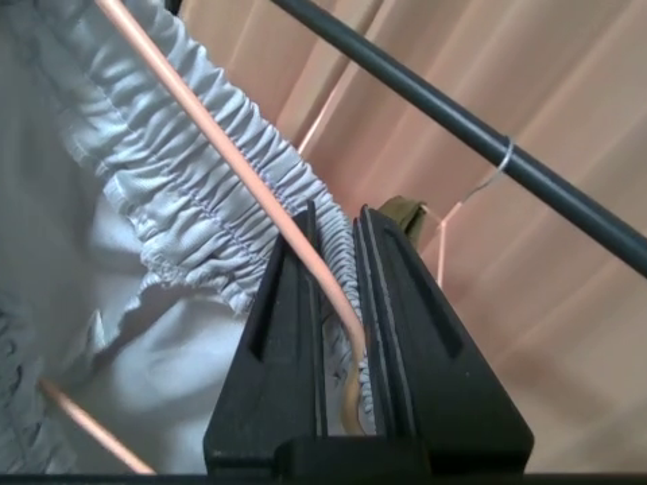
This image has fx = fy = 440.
| depth at the spot at x=601, y=402 | 0.658 m |
| camera proximity the spot at x=624, y=337 vs the spot at x=627, y=85 | the spot at x=627, y=85 |
| estimated depth of the spot at x=388, y=123 | 0.674 m |
